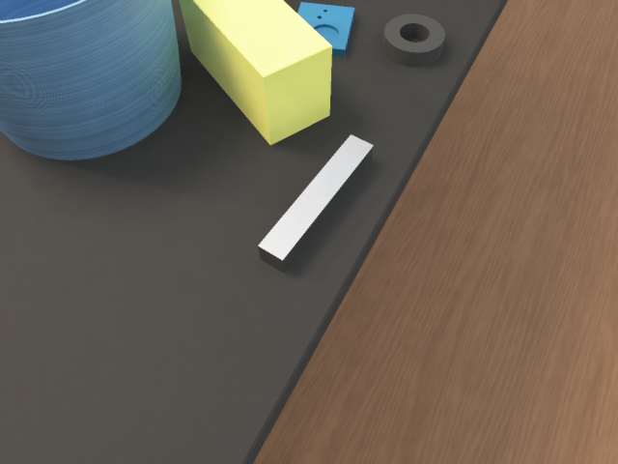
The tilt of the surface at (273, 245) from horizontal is 0°.
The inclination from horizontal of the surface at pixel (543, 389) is 0°.
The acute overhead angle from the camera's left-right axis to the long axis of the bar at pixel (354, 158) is 56°.
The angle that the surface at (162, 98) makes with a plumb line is 7°.
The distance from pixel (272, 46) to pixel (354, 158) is 4.7 in.
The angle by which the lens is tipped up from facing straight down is 32°.
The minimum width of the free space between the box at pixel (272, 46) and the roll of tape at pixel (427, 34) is 4.0 in.
